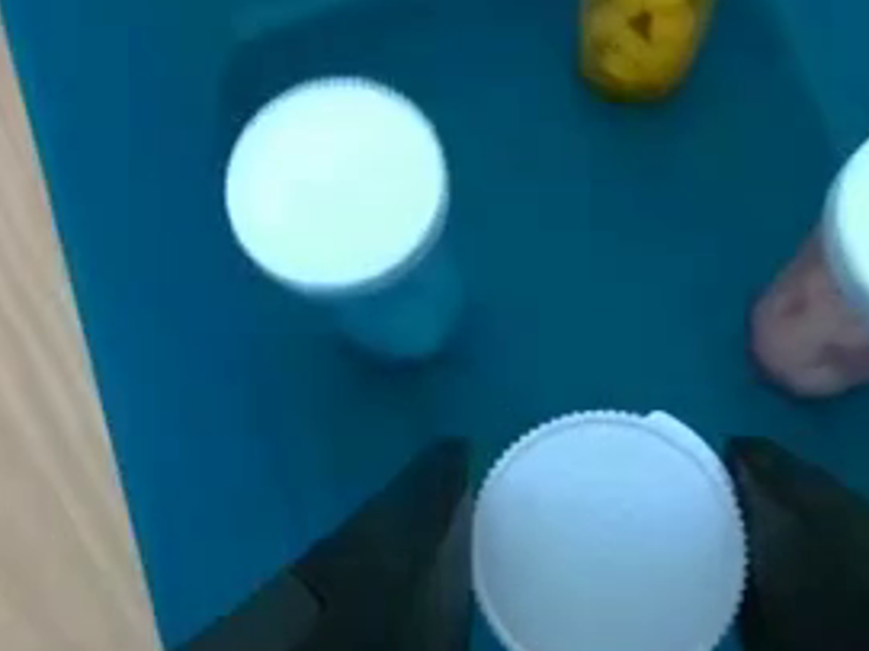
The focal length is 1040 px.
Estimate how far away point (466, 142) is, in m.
0.190
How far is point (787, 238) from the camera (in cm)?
18.3
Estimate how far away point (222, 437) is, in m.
0.143
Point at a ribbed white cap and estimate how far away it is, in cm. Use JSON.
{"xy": [335, 177], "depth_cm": 12.3}
